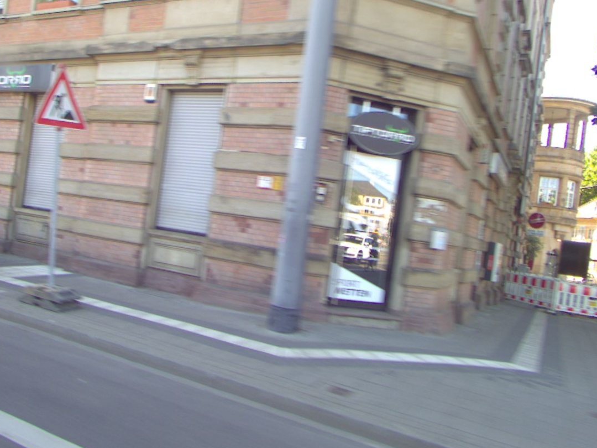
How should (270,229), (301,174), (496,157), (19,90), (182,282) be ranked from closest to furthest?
(301,174), (270,229), (182,282), (19,90), (496,157)

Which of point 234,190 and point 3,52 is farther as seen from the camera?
point 3,52

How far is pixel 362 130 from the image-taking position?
8218 millimetres

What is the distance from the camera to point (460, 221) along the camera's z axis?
11.4 meters

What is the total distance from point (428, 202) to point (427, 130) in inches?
41.5

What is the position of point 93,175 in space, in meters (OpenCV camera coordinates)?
(-3.78, -0.86, 9.70)

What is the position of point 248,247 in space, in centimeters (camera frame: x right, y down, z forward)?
(-77, 34, 823)

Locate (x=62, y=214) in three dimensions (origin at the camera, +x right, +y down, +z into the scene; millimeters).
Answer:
(-4581, -170, 10166)

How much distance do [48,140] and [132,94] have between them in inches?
106

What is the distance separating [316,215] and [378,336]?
1.86 m

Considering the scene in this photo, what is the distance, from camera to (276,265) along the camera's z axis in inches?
315

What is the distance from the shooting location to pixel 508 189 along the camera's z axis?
18213 millimetres

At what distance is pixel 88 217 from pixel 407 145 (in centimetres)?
571

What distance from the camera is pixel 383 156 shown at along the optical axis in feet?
28.6

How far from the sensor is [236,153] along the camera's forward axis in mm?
8412

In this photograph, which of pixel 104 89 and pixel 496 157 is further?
pixel 496 157

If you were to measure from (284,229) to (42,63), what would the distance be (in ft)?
22.5

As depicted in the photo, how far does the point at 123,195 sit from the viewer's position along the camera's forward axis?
9.29 m

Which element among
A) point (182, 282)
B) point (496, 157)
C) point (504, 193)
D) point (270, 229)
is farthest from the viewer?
point (504, 193)

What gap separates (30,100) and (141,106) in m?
3.33

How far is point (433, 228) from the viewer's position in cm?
871

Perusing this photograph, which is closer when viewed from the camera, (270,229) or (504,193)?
(270,229)

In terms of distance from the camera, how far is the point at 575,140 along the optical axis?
41.2 meters
